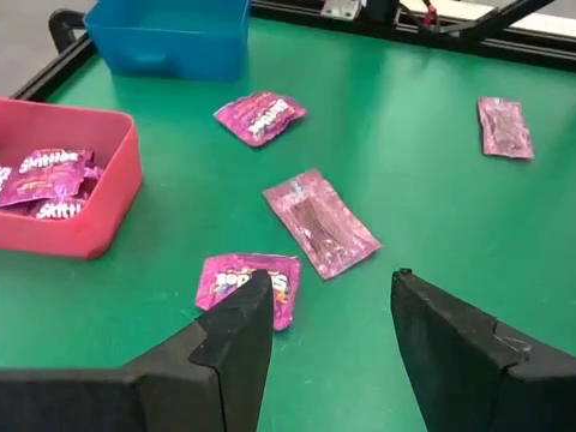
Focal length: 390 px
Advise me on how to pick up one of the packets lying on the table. Pinch it gently by its edges.
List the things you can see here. There are pink packets, a pinkish-red bin, a blue bin, a green tabletop, black gripper fingers and some dark cables.
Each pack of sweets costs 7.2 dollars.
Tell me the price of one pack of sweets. 7.2 dollars
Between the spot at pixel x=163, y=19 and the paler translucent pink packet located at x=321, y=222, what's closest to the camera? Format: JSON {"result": "paler translucent pink packet located at x=321, y=222"}
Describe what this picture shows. A dark two-fingered gripper hovers over a green tabletop scattered with small pink packets, with a pinkish-red bin on the left and a blue bin at the back.
